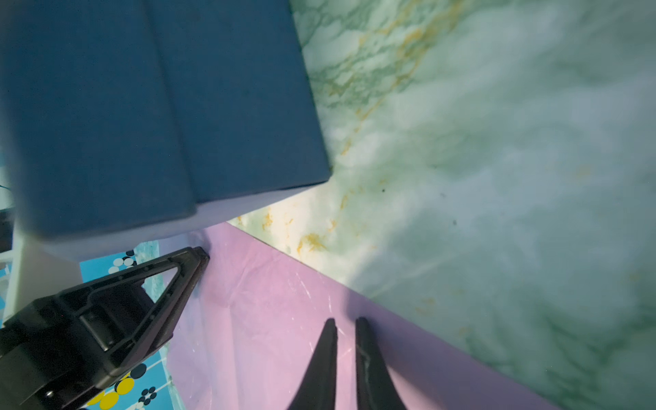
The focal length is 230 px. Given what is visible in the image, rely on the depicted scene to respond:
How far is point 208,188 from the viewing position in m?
0.058

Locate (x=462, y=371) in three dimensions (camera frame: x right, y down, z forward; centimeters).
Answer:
(3.6, 5.1, 7.2)

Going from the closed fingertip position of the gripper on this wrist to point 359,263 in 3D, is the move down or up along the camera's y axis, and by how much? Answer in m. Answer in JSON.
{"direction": "up", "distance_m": 0.026}

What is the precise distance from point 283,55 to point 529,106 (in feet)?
0.263

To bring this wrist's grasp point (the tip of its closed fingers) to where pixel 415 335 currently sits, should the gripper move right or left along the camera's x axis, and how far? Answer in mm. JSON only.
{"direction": "right", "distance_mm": 25}

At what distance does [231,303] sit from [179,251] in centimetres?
5.8

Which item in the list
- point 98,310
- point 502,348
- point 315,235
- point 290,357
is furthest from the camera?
point 98,310

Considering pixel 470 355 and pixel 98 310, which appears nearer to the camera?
pixel 470 355

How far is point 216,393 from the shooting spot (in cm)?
24.3

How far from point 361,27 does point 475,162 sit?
5.5 cm

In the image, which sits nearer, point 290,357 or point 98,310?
point 290,357

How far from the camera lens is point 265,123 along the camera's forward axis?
0.075 metres

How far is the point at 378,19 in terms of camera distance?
0.072m

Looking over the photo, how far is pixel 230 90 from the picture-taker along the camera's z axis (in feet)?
0.221

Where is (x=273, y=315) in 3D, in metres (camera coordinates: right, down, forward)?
(-0.046, 0.068, 0.144)

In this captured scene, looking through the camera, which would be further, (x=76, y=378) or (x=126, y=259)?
(x=126, y=259)

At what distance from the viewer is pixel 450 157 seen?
6.5 cm

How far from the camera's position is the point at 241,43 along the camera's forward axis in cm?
7.3

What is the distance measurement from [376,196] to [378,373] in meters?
0.050

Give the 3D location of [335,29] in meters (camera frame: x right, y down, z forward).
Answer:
(-0.004, -0.058, 0.083)

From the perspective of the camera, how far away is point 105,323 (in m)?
0.159

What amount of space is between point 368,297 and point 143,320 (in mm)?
176

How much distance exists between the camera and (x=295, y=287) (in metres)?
0.124

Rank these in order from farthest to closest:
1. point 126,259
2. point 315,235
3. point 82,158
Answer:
1. point 126,259
2. point 315,235
3. point 82,158

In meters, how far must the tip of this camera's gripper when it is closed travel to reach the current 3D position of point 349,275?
0.021

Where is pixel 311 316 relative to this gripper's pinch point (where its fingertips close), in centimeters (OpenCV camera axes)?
(-1.7, 0.7, 2.4)
